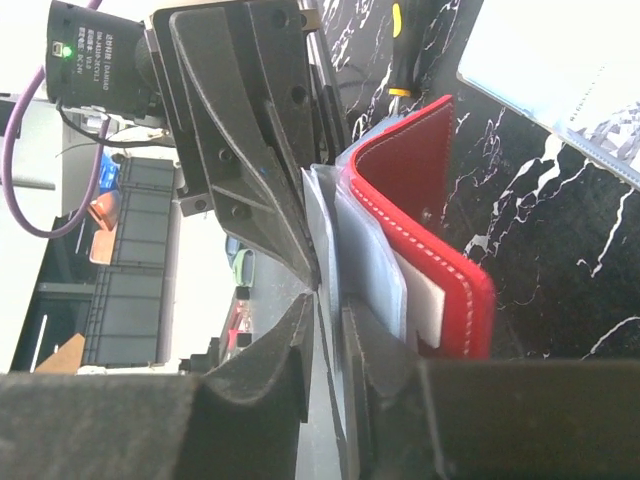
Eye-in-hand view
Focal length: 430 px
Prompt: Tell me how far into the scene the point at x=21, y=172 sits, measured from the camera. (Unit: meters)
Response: 2.98 meters

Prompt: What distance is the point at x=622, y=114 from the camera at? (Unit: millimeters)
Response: 159 millimeters

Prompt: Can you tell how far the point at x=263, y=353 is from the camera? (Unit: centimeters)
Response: 9 centimeters

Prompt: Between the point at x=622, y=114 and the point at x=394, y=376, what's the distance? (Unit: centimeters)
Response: 15 centimeters

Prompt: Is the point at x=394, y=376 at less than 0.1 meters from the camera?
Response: yes

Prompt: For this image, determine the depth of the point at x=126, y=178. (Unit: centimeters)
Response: 286 centimeters

